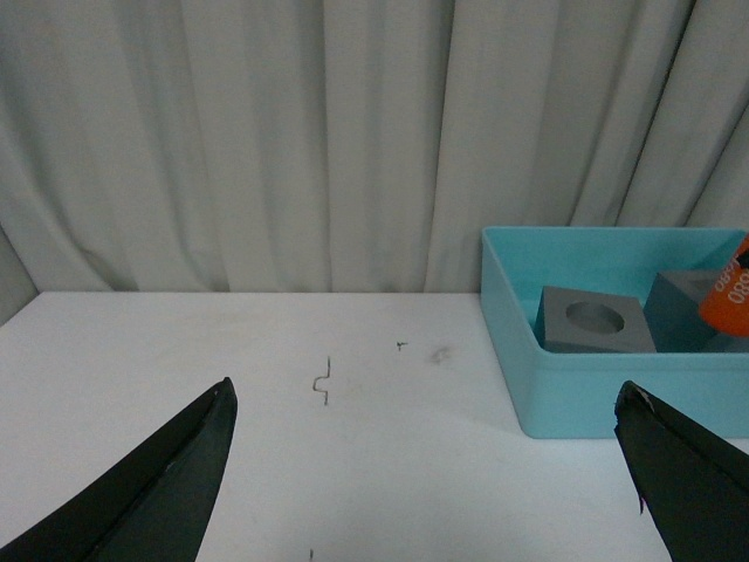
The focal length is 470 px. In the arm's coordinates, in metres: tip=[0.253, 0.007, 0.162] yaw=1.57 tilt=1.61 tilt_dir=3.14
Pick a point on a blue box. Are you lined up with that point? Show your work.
Blue box: pixel (563, 392)
Spot straight below the gripper: below the image
Offset right in the image ≈ 0.149 m
Offset up in the image ≈ 0.212 m
Image right, in the arm's axes = (cos(yaw), sin(yaw)) = (cos(1.57), sin(1.57)) = (0.001, 1.000)
Image up, in the arm's axes = (-sin(yaw), cos(yaw)) = (-1.000, 0.001)
Move = offset right × image right + offset up × image up = 0.149 × (0.001, 1.000) + 0.212 × (-1.000, 0.001) = (-0.212, 0.149) m
Target = tip + move = (0.253, 0.007) + (-0.212, 0.149) = (0.041, 0.156) m
Length of the move = √((-0.212)² + 0.149²) = 0.259 m
Lined up (within 0.02 m)? 0.259 ≥ 0.02, so no
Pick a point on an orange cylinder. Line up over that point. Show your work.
Orange cylinder: pixel (723, 309)
Spot straight below the gripper: below the image
Offset right in the image ≈ 0.290 m
Offset up in the image ≈ 0.254 m
Image right, in the arm's axes = (cos(yaw), sin(yaw)) = (cos(1.57), sin(1.57)) = (0.001, 1.000)
Image up, in the arm's axes = (-sin(yaw), cos(yaw)) = (-1.000, 0.001)
Move = offset right × image right + offset up × image up = 0.290 × (0.001, 1.000) + 0.254 × (-1.000, 0.001) = (-0.254, 0.290) m
Target = tip + move = (0.253, 0.007) + (-0.254, 0.290) = (-0.001, 0.297) m
Length of the move = √((-0.254)² + 0.290²) = 0.386 m
Lined up already (within 0.02 m)? 0.386 ≥ 0.02, so no
